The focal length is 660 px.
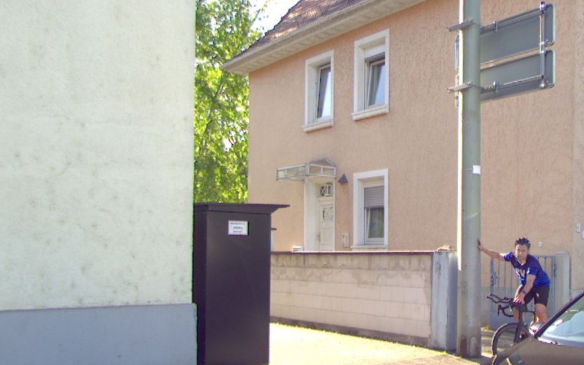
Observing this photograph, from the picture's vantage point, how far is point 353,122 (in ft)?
56.5

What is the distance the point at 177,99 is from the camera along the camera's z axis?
742 cm

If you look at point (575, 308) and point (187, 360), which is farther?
point (187, 360)

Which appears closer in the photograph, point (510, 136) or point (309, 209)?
point (510, 136)

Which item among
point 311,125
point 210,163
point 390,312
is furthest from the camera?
point 210,163

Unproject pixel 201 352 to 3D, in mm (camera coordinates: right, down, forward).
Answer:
(-1020, 1851, 7399)

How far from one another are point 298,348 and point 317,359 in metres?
1.04

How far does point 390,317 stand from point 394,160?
231 inches

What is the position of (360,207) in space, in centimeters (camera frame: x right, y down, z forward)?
(176, 61, 1682)

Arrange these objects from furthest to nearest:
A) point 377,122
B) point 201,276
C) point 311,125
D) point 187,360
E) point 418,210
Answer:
1. point 311,125
2. point 377,122
3. point 418,210
4. point 201,276
5. point 187,360

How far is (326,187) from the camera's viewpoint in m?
18.4

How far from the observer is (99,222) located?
6.80 meters

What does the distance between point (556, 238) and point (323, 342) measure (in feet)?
16.7

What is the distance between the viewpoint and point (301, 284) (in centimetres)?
1276

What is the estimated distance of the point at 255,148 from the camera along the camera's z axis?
21.2 meters

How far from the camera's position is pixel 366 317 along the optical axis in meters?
11.1

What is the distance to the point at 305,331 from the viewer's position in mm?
11489

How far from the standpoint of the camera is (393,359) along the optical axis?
28.1 ft

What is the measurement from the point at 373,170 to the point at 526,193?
182 inches

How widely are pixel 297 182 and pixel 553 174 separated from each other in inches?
333

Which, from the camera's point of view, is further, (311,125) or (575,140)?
(311,125)

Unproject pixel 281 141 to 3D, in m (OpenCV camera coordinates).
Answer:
(-0.29, -1.16, 19.97)

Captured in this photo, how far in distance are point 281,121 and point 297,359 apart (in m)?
12.1
